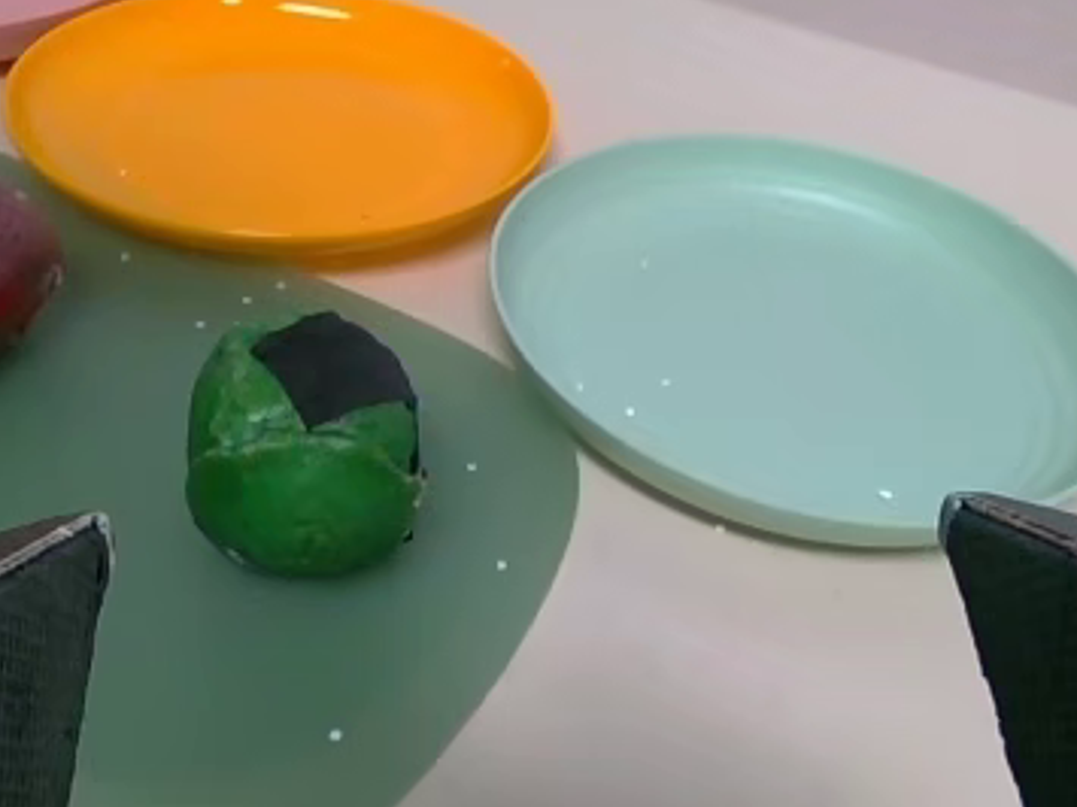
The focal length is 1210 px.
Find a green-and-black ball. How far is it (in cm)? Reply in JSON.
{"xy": [304, 468], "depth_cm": 25.3}
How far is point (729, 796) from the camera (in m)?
0.251
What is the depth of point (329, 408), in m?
0.257
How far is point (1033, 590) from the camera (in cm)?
8.7
